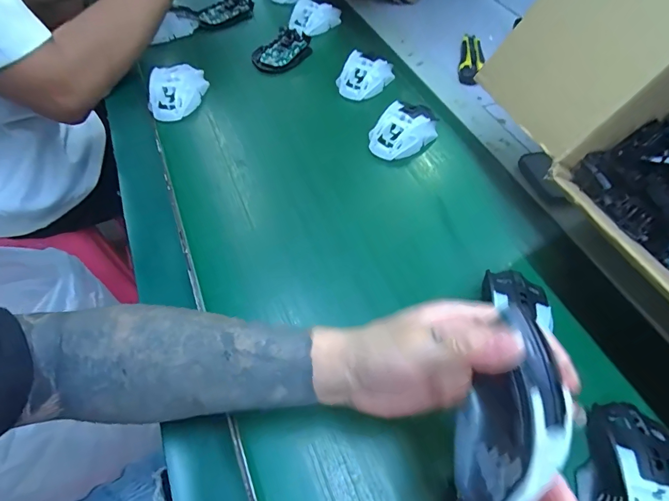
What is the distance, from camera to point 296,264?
2.226ft

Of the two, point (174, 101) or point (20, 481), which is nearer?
point (20, 481)

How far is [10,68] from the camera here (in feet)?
1.51

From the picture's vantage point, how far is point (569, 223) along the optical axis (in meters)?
0.47

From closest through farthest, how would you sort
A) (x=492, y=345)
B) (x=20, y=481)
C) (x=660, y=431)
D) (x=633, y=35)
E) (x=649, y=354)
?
(x=492, y=345)
(x=660, y=431)
(x=20, y=481)
(x=649, y=354)
(x=633, y=35)

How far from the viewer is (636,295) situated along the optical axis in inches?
17.57

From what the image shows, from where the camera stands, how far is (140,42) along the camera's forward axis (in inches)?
23.56

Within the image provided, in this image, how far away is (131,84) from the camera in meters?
0.57

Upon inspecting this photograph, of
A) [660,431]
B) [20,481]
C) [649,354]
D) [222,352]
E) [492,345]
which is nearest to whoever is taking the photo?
[492,345]

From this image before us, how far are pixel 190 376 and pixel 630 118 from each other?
1.332 feet

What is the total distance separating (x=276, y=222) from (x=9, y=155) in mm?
424

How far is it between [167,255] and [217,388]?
18.1 cm

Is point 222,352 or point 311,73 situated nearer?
point 222,352

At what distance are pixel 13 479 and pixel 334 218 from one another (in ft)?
1.72

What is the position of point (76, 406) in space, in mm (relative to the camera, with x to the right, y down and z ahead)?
(-187, 113, 285)

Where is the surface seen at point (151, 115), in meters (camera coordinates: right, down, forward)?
(-0.251, -0.185, 0.540)

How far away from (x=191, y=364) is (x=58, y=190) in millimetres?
562

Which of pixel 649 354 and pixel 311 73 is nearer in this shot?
pixel 649 354

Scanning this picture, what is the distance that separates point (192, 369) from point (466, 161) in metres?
0.47

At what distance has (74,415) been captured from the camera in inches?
11.56

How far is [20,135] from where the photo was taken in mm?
607

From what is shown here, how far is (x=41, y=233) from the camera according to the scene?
29.07 inches

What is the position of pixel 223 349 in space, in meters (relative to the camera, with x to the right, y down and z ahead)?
(-0.078, 0.069, 0.275)
